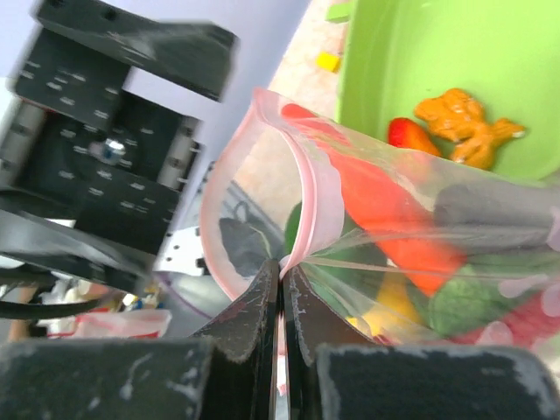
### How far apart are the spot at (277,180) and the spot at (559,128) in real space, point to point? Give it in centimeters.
43.2 centimeters

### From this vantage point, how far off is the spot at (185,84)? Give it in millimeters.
194 millimeters

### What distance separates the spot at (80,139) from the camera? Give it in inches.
8.3 inches

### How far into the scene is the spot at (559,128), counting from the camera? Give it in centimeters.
38.1 centimeters

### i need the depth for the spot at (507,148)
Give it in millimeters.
415 millimeters

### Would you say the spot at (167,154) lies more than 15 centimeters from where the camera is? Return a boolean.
true

